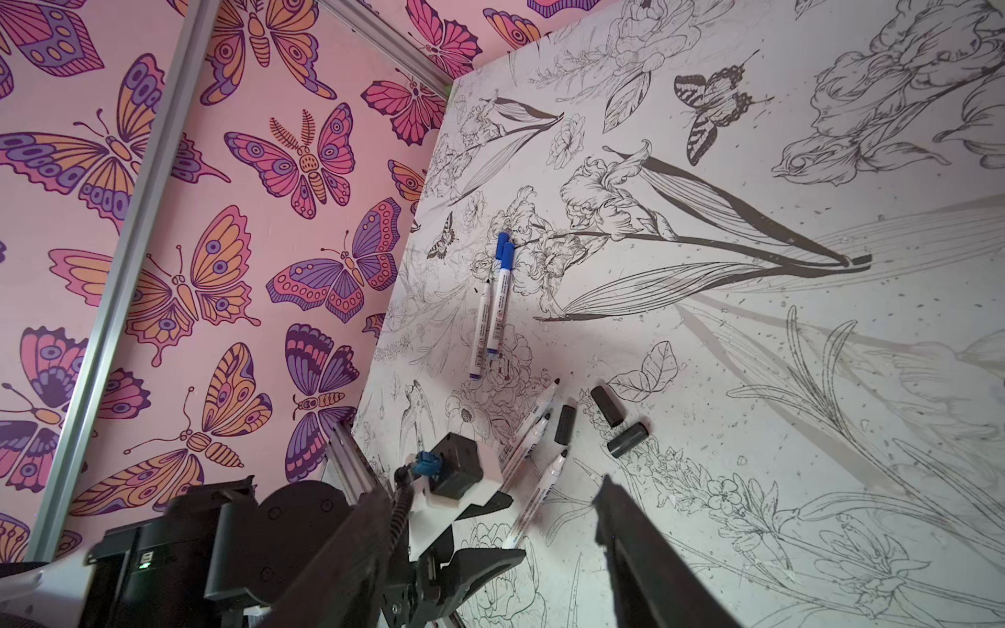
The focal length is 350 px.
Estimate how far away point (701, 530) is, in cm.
25.5
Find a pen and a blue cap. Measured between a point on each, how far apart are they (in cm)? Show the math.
Pen: pixel (487, 289), depth ≈ 48.5 cm
Blue cap: pixel (507, 247), depth ≈ 46.6 cm
Offset in the image plane ≈ 5.8 cm
Depth offset = 48.5 - 46.6 = 1.9 cm
Total distance = √(offset in the image plane² + depth offset²) = √(5.8² + 1.9²) = 6.1 cm
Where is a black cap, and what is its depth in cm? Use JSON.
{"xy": [563, 433], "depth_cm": 34.3}
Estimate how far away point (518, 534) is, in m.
0.361
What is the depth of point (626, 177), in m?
0.366
